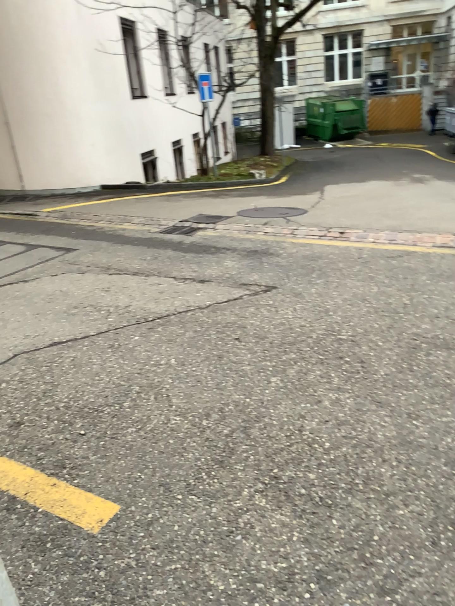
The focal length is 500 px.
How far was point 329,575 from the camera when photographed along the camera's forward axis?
166cm

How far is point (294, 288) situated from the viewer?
412cm

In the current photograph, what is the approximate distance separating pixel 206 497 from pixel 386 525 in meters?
0.69

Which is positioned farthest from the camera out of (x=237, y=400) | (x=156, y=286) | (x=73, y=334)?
(x=156, y=286)

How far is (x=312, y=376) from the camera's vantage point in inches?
111

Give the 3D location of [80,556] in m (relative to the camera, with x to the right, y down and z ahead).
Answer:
(-0.52, 0.92, 1.78)

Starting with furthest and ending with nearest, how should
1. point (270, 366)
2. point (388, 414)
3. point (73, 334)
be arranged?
point (73, 334), point (270, 366), point (388, 414)

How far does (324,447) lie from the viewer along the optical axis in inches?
88.6

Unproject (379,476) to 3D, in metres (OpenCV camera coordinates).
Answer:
(0.63, 0.74, 2.06)

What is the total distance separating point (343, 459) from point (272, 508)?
424 mm

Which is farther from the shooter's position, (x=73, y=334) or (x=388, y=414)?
(x=73, y=334)

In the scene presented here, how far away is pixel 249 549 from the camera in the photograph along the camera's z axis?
5.80ft

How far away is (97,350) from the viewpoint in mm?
3268

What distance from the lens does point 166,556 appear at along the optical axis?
1.76 metres

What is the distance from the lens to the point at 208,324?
3.55 m

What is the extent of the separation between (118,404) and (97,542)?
35.3 inches

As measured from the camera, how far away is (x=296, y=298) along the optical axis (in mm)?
3918

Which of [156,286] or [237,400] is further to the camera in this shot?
[156,286]

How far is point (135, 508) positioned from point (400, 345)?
191cm

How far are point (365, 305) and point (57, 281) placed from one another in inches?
107

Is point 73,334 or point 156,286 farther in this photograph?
point 156,286

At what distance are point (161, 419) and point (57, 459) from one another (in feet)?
1.71

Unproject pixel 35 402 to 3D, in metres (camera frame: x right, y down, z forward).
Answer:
(-1.04, 0.58, 2.73)
